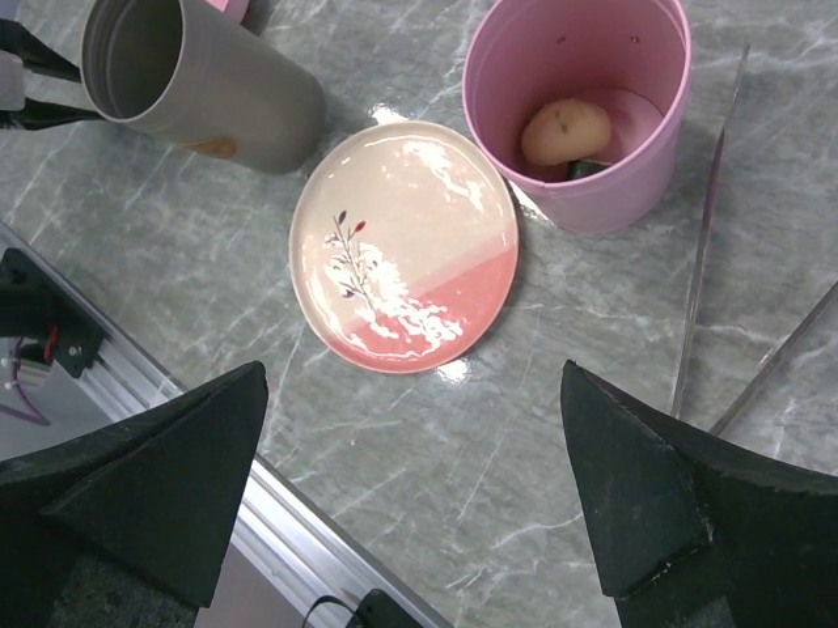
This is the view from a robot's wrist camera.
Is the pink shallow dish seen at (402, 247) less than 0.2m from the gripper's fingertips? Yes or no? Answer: no
